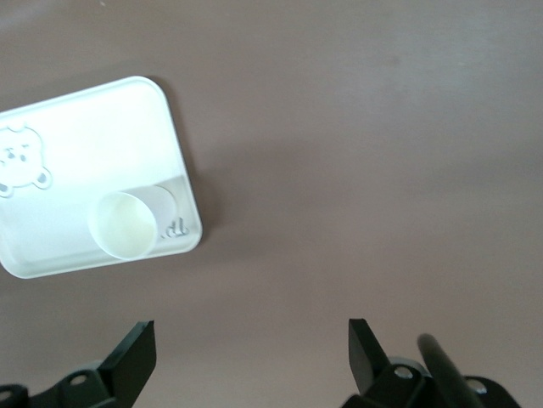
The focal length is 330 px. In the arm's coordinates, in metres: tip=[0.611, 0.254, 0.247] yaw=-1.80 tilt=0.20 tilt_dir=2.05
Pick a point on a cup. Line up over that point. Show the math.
Cup: pixel (127, 220)
Going straight down, the gripper lands at: (293, 204)
Gap right in the image ≈ -0.200 m
Gap up in the image ≈ -0.015 m
Image right, in the arm's axes = (cos(yaw), sin(yaw)) = (cos(-1.80), sin(-1.80)) = (-0.227, -0.974)
Image up, in the arm's axes = (-sin(yaw), cos(yaw)) = (0.974, -0.227)
Move = gap right × image right + gap up × image up = -0.200 × (-0.227, -0.974) + (-0.015) × (0.974, -0.227) = (0.031, 0.198) m
Target = tip + move = (0.611, 0.254) + (0.031, 0.198) = (0.642, 0.452) m
Length of the move = √(0.031² + 0.198²) = 0.200 m
Lined up already (within 0.02 m)? 0.200 ≥ 0.02, so no
